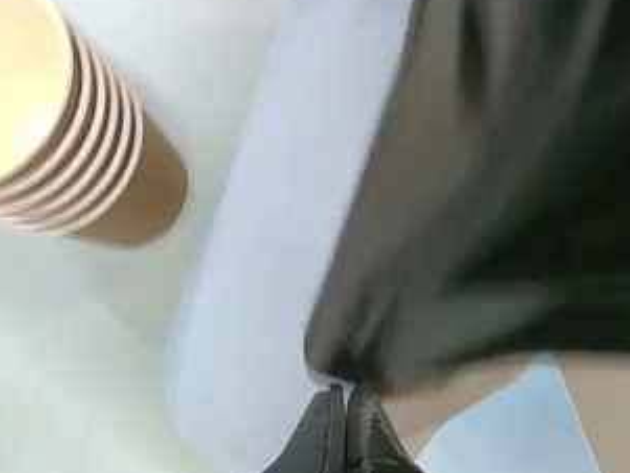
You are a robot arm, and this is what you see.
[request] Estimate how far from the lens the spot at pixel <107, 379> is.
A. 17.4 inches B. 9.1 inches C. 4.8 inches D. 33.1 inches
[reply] A.
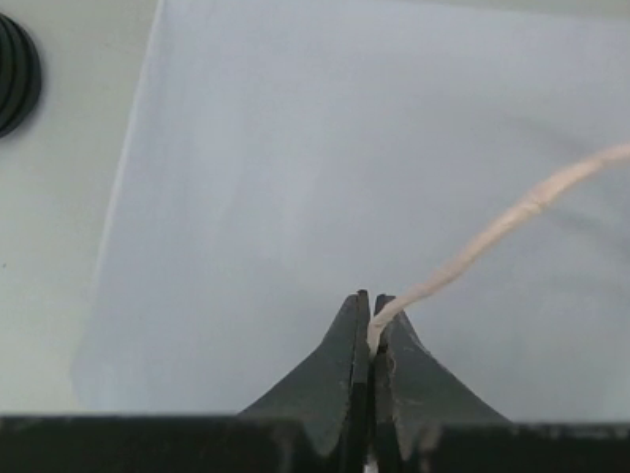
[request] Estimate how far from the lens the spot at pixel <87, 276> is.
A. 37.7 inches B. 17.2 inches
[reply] B.
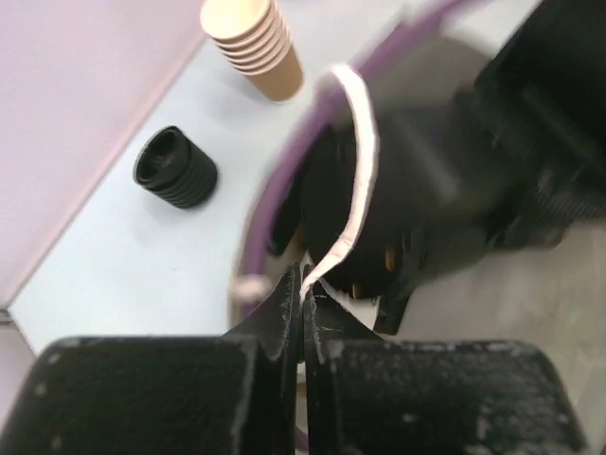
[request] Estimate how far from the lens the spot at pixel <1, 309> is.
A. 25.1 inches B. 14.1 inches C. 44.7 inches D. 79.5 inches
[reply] A.
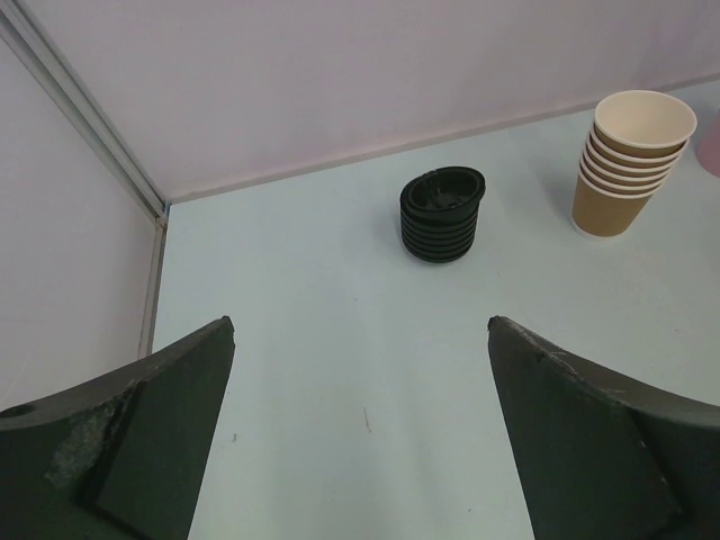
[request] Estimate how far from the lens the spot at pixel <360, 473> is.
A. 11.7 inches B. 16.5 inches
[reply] B.
